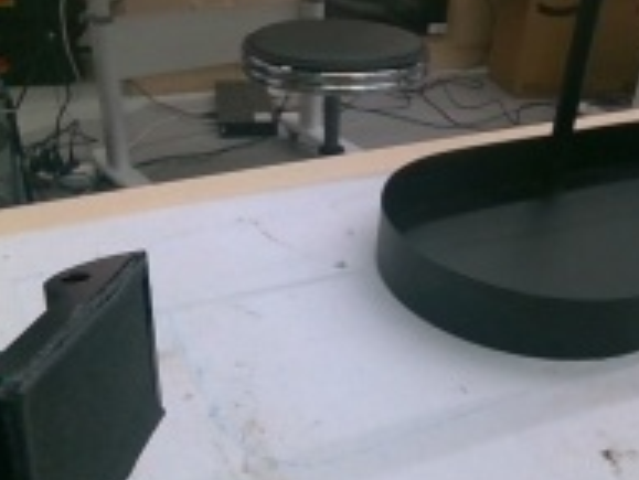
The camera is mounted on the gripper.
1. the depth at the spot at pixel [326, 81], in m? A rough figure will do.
The spot at pixel [326, 81] sits about 1.13 m away.
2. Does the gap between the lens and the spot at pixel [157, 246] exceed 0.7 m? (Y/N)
N
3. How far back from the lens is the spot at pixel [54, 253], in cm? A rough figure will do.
The spot at pixel [54, 253] sits about 36 cm away.
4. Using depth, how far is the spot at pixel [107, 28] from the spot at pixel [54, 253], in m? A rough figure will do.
About 1.47 m.
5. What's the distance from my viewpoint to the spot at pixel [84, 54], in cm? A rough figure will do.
The camera is 255 cm from the spot at pixel [84, 54].
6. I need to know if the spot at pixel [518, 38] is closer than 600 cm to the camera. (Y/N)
Y
